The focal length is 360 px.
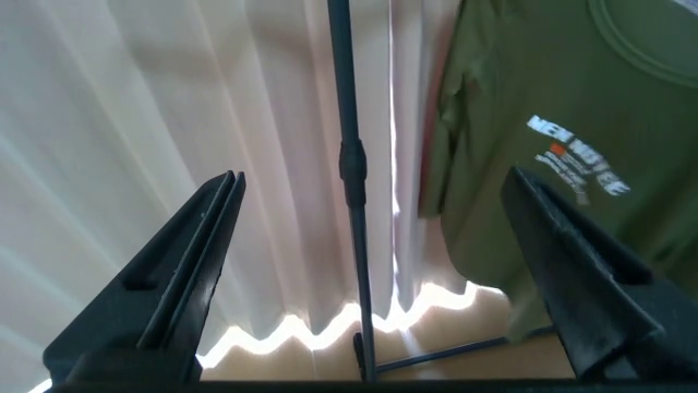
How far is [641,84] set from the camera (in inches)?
13.53

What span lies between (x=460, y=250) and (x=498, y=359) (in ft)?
1.52

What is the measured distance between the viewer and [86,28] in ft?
1.48

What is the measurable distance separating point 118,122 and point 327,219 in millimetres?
417

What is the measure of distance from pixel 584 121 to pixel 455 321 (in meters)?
0.79

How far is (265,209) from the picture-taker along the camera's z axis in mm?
702

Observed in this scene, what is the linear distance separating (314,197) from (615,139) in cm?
48.9

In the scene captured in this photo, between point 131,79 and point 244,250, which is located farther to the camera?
point 244,250

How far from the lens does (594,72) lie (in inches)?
14.57

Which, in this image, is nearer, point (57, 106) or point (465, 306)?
point (57, 106)

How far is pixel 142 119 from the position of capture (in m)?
0.54

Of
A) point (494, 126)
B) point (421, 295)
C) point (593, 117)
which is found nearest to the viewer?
point (593, 117)

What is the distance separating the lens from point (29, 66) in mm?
464

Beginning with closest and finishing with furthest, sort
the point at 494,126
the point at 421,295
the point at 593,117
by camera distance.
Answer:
the point at 593,117
the point at 494,126
the point at 421,295

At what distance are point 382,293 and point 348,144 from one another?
0.71 meters

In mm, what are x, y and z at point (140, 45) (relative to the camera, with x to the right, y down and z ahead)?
(-277, -205, 476)

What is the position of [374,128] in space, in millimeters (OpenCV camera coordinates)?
(52, -119, 620)

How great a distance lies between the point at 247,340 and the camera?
101.7 centimetres

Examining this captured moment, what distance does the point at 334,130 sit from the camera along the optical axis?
63.0 centimetres

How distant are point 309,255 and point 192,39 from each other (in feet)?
1.64

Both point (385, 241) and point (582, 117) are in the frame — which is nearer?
point (582, 117)

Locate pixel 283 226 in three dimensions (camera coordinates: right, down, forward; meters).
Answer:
(-0.128, 0.063, 0.735)

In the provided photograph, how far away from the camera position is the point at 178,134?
0.57m
